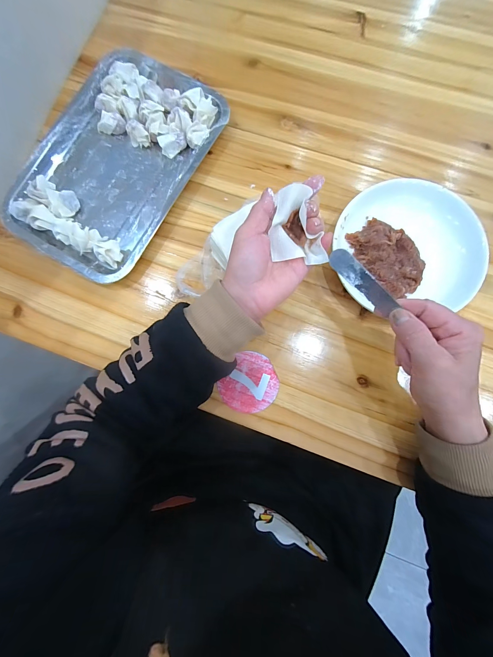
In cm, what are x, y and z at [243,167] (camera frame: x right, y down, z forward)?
(-0.4, -22.5, 36.8)

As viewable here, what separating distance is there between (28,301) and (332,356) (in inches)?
15.86

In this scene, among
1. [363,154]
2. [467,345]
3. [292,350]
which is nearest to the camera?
[467,345]

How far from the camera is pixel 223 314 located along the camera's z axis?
25.0 cm

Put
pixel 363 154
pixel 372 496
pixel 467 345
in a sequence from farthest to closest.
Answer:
pixel 372 496 > pixel 363 154 > pixel 467 345

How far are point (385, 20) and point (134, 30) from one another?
38.2 cm

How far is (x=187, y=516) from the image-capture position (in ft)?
0.744

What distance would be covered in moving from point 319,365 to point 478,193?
1.044 ft

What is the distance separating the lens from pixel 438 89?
0.377 metres

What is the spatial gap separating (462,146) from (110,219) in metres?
0.494

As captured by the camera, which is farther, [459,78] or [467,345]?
[459,78]

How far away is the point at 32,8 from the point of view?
1.116 feet

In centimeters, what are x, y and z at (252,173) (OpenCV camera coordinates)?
(0.8, -21.6, 36.7)

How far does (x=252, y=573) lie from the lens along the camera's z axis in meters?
0.186

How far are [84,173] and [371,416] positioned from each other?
50.1cm

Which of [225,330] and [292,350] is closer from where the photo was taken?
[225,330]

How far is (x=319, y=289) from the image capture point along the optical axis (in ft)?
1.113

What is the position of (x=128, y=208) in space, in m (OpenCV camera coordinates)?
(-0.163, -0.165, 0.361)

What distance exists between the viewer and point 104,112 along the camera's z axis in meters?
0.356

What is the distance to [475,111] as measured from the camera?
0.371 meters

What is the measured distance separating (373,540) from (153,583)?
0.384 metres

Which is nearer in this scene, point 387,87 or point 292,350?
point 292,350

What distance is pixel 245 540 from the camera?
0.212m
